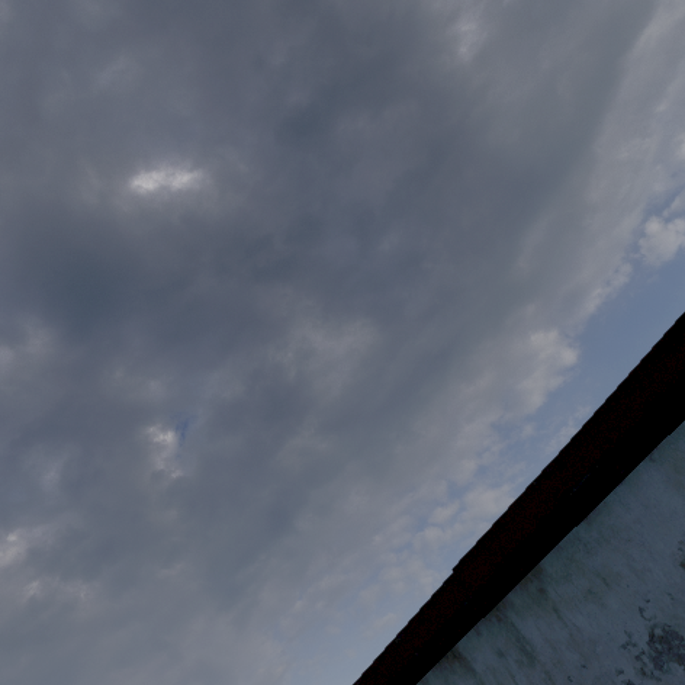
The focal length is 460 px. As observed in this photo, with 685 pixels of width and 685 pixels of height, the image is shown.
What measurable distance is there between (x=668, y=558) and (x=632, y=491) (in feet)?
0.96

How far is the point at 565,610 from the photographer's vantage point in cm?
251

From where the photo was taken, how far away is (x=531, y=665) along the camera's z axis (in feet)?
8.58

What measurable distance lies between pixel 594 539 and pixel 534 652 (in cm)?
75

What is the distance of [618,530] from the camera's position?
92.3 inches

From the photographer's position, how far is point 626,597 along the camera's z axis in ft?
7.56

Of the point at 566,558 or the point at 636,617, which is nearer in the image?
the point at 636,617

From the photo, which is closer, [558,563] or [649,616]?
[649,616]

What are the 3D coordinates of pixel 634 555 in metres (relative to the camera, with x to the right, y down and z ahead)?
(1.34, 0.99, 2.29)

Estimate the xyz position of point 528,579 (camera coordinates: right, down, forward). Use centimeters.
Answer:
(101, 131, 266)

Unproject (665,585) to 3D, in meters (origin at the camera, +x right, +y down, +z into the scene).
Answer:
(1.41, 1.08, 2.19)

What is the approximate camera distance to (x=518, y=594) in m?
2.70

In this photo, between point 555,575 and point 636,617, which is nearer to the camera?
point 636,617

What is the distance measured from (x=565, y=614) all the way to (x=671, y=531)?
2.34 feet

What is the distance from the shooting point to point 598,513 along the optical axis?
2418 millimetres

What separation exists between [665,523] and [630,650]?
633mm

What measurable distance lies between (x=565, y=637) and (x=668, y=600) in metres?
0.57

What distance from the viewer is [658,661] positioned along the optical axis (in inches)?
86.4

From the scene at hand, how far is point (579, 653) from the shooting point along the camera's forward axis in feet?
8.00

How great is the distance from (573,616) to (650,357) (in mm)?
1360

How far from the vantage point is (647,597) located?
7.34 ft
